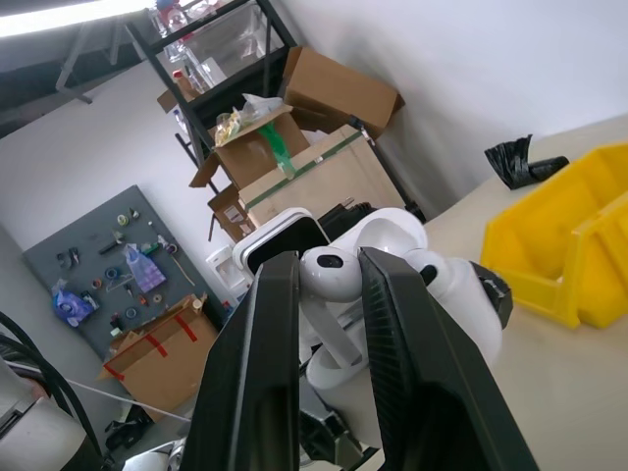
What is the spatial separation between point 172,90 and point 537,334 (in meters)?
1.364

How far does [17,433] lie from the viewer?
0.239m

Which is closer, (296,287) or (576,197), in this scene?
(296,287)

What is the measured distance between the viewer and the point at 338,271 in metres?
0.099

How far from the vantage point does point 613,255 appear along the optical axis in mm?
277

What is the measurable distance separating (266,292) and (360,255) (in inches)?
1.43

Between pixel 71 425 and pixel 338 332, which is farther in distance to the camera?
pixel 71 425

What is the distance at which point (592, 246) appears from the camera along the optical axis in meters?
0.275

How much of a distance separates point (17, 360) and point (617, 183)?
0.562m

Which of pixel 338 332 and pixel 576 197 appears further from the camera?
pixel 576 197

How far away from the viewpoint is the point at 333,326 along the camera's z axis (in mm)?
111

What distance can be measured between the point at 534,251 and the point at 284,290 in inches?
15.15

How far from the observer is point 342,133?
1.104 m

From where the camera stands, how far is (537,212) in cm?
38.5

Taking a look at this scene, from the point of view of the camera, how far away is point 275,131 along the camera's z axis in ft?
3.559

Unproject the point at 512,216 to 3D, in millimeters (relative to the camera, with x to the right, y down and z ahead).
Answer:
(203, -18, 383)

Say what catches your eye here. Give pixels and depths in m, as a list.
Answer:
- earbud [330, 269]: 0.099 m

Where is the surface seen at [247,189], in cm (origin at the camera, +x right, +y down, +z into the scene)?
(-16.9, -12.3, 106.7)
